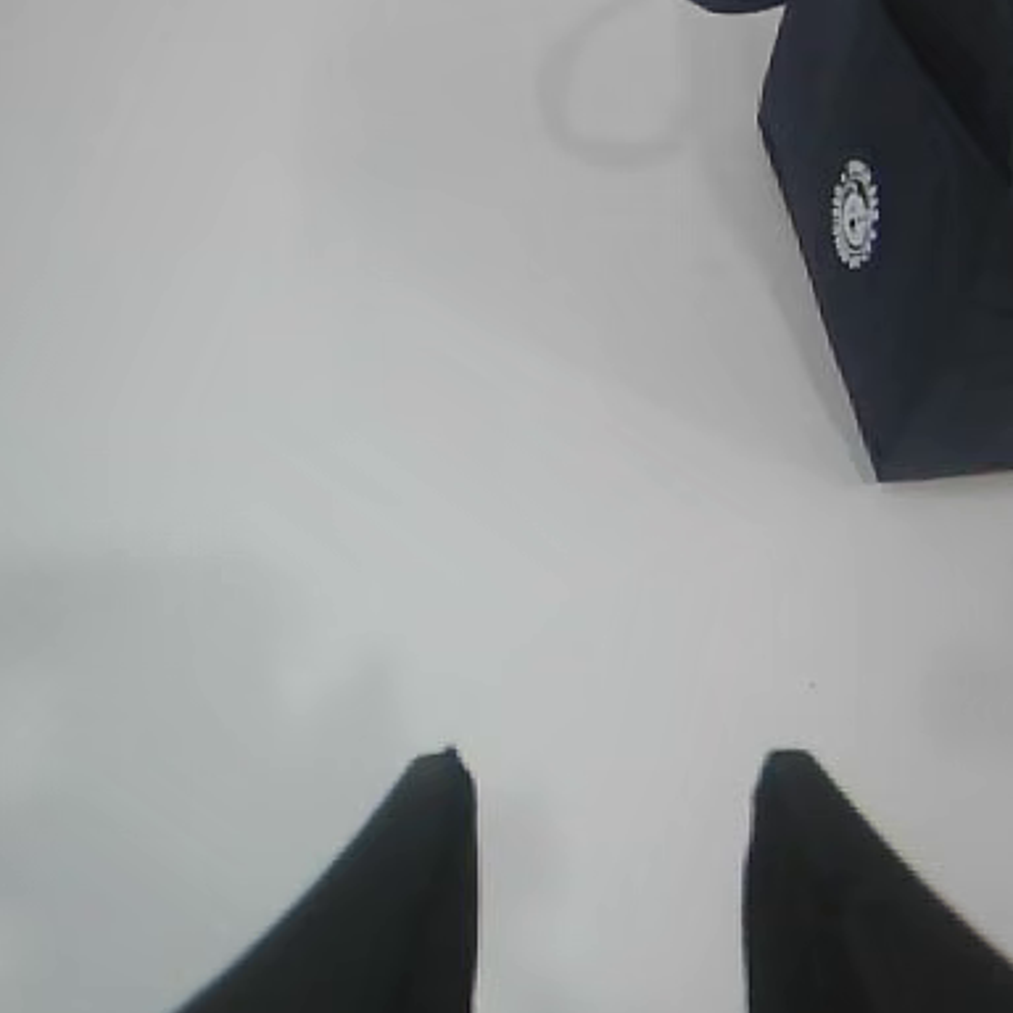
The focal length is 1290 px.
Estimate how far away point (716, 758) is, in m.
0.39
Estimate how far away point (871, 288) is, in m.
0.44
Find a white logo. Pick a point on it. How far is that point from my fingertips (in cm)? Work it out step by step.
Where the fingertips would meet: pixel (615, 886), depth ≈ 12.0 cm
White logo: pixel (858, 191), depth ≈ 44.2 cm
Forward = object depth − fingertip depth = 44.2 − 12.0 = 32.2 cm
Right of the fingertips ≈ 9.0 cm
Down from the fingertips ≈ -14.1 cm
Distance = √(forward² + right² + down²) = √(32.2² + 9.0² + (-14.1)²) = 36.3 cm
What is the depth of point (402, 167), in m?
0.57
